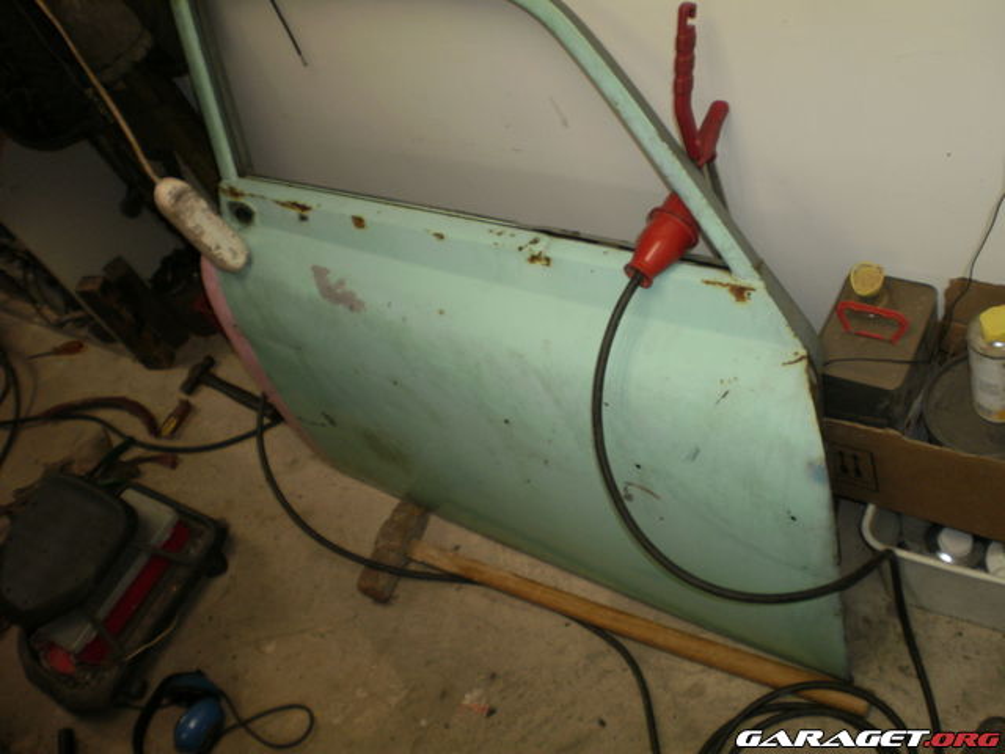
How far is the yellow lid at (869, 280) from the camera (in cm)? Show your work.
Edges: (847, 278), (885, 278)
True span across the view ≈ 5.2 cm
Apparent span = 885 - 847 = 38 px
Focal length ≈ 1040 px
Depth = focal length * true span / apparent span = 1040 * 5.2 / 38 = 142.3 cm
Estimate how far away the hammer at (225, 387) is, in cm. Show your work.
Edges: (180, 385), (281, 417)
True span across the view ≈ 24.3 cm
Apparent span = sqrt((281 - 180)^2 + (417 - 385)^2) = 106 px
Depth = focal length * true span / apparent span = 1040 * 24.3 / 106 = 238.4 cm
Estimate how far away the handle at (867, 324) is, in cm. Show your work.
Edges: (835, 312), (908, 330)
True span across the view ≈ 10.1 cm
Apparent span = sqrt((908 - 835)^2 + (330 - 312)^2) = 75 px
Depth = focal length * true span / apparent span = 1040 * 10.1 / 75 = 140.1 cm
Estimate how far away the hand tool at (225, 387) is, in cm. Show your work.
Edges: (180, 385), (281, 417)
True span across the view ≈ 24.3 cm
Apparent span = sqrt((281 - 180)^2 + (417 - 385)^2) = 106 px
Depth = focal length * true span / apparent span = 1040 * 24.3 / 106 = 238.4 cm
